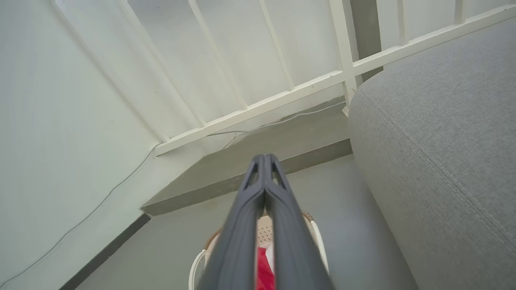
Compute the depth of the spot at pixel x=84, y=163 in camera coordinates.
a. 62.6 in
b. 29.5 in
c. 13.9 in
b
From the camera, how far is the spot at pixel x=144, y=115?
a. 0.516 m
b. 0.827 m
b
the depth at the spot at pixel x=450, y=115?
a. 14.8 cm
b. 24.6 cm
b
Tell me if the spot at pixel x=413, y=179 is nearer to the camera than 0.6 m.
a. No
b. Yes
b
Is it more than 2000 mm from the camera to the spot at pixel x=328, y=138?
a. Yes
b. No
b
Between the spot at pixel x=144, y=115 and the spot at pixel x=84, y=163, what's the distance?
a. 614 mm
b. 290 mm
b
